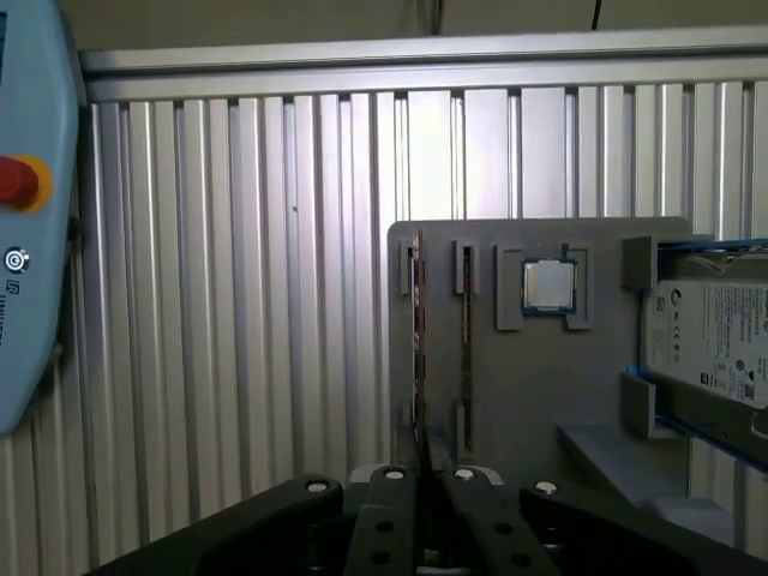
How wide is the square silver processor chip at [550, 279] from the gripper's point of view in inches?
It's about 1.3 inches across.
